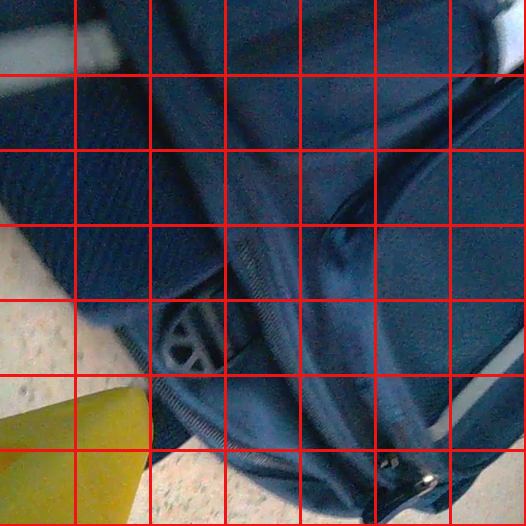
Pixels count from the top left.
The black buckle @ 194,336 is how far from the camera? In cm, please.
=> 16.1 centimetres
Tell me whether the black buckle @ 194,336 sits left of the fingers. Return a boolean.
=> true
